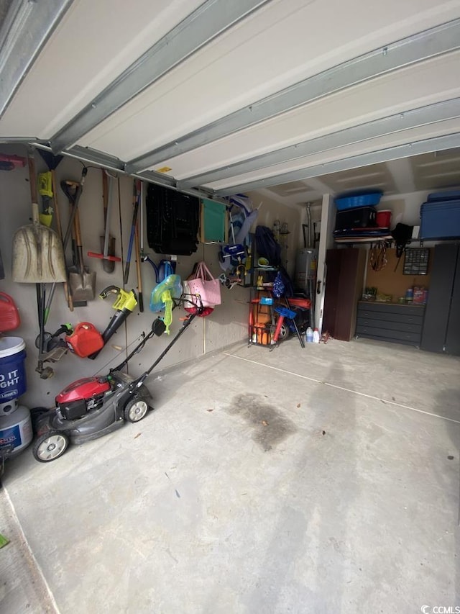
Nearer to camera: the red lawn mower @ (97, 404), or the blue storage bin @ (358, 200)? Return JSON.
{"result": "red lawn mower"}
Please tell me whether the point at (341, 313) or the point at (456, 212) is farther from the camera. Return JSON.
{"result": "point at (341, 313)"}
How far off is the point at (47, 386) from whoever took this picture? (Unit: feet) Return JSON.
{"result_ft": 7}
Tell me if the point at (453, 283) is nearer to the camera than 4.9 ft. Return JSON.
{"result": false}
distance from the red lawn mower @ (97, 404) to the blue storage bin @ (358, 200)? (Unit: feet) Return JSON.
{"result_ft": 13}
